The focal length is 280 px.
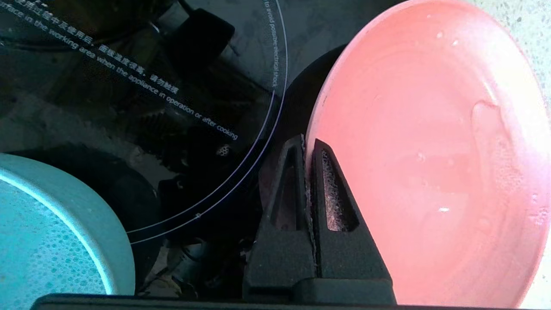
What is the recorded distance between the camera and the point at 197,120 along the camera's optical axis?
0.511ft

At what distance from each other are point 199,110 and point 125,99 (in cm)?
3.8

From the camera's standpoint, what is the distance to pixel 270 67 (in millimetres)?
170

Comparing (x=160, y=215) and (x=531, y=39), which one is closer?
(x=160, y=215)

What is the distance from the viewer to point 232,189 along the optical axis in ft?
0.524

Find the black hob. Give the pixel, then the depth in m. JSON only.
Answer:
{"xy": [128, 108], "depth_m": 0.145}

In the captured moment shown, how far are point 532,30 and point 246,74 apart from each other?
235mm

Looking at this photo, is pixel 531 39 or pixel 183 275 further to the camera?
pixel 531 39

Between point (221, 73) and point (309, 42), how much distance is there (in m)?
0.059

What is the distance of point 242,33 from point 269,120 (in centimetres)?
5.3

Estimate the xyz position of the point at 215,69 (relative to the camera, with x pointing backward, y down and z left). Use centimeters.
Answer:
(-16.0, -5.1, 3.4)

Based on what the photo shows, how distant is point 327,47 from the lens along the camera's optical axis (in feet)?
0.587

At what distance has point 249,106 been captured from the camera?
6.51 inches

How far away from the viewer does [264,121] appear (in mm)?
168

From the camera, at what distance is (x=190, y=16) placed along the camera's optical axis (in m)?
0.157

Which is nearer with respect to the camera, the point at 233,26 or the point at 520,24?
the point at 233,26

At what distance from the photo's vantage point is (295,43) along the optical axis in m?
0.173

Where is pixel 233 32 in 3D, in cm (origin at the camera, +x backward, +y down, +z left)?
(-16.3, -7.3, 2.5)
